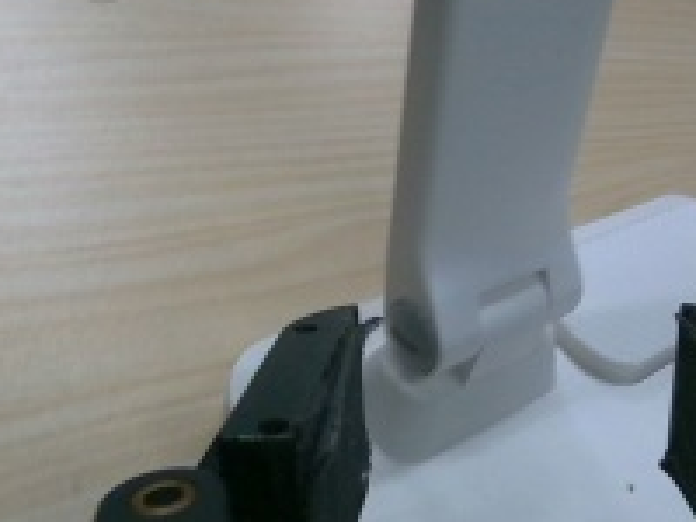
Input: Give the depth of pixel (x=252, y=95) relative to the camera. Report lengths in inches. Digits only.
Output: 9.8
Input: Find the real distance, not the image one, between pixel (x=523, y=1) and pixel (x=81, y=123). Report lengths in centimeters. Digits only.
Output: 14.8
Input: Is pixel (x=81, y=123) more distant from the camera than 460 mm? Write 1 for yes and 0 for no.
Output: 0
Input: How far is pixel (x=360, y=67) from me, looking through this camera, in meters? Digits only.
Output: 0.282
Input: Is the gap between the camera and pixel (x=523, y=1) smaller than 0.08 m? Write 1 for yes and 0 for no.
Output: 0
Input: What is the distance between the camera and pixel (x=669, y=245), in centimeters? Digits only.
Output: 19.9
